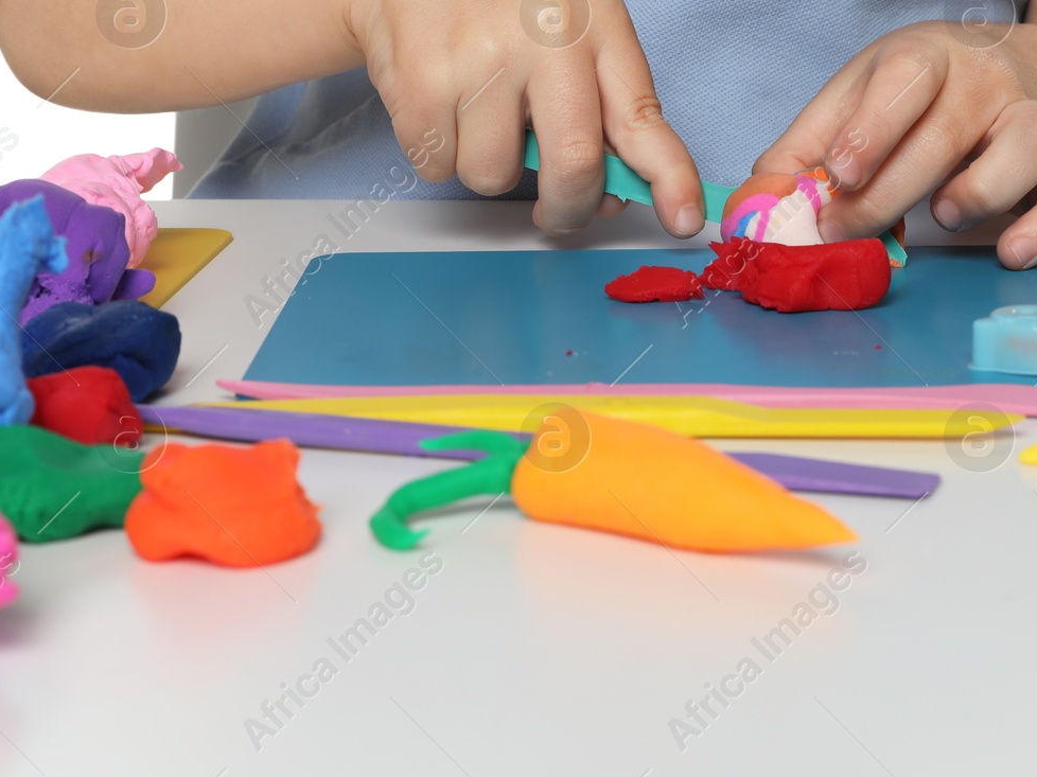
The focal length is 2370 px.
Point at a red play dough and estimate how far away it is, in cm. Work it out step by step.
Position in the image: (224, 506)
Edges: (127, 511), (314, 506)
Span in pixels = sqrt((314 - 127)^2 + (511 - 506)^2) = 187 px
True span ≈ 3.7 cm
Distance from the camera = focal length * true span / span in pixels = 2370 * 3.7 / 187 = 46.9 cm
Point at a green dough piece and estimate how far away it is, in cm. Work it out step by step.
Position in the image: (450, 483)
Edges: (373, 534), (517, 438)
Span in pixels = sqrt((517 - 373)^2 + (534 - 438)^2) = 173 px
True span ≈ 3.6 cm
Distance from the camera = focal length * true span / span in pixels = 2370 * 3.6 / 173 = 49.3 cm
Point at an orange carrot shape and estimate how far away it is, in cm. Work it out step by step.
Position in the image: (619, 487)
Edges: (391, 494), (853, 534)
Span in pixels = sqrt((853 - 391)^2 + (534 - 494)^2) = 464 px
True span ≈ 9.4 cm
Distance from the camera = focal length * true span / span in pixels = 2370 * 9.4 / 464 = 48.0 cm
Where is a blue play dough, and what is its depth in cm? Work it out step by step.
Position in the image: (105, 342)
Edges: (20, 334), (178, 350)
Span in pixels = sqrt((178 - 20)^2 + (350 - 334)^2) = 159 px
True span ≈ 3.6 cm
Distance from the camera = focal length * true span / span in pixels = 2370 * 3.6 / 159 = 53.7 cm
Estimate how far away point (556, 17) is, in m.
0.703
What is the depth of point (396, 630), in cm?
44.5
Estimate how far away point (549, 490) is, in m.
0.486
